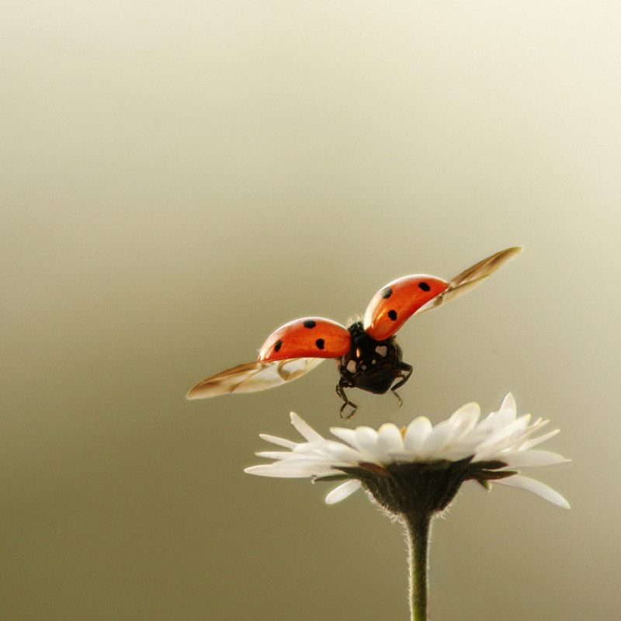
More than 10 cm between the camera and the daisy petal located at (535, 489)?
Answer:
no
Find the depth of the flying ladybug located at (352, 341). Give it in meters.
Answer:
0.06 m
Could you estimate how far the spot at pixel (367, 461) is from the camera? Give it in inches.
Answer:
2 in
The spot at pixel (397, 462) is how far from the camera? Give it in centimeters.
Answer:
5 cm
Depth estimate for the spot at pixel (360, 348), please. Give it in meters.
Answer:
0.06 m
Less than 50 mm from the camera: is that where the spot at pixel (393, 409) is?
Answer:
no
